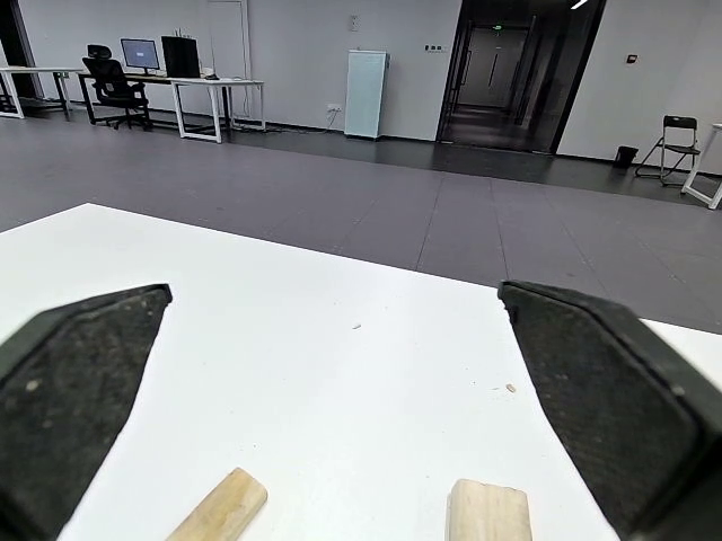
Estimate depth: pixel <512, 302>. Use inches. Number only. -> 3.5
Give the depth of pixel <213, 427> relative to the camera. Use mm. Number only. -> 230
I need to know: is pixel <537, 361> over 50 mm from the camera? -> yes
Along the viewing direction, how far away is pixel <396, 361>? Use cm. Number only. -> 29.3
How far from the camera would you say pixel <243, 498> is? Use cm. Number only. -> 18.3
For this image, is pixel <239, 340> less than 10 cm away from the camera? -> no
